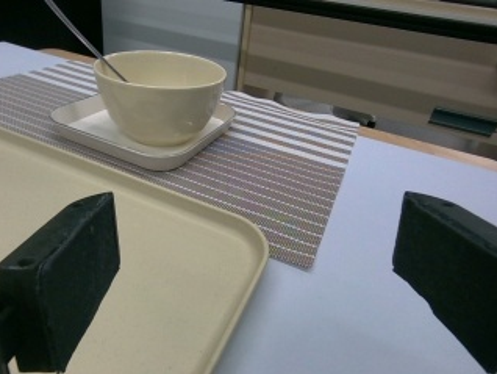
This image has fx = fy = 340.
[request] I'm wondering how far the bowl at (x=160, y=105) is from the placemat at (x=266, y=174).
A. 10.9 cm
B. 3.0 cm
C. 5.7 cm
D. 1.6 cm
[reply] A
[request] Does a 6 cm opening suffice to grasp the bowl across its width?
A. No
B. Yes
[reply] A
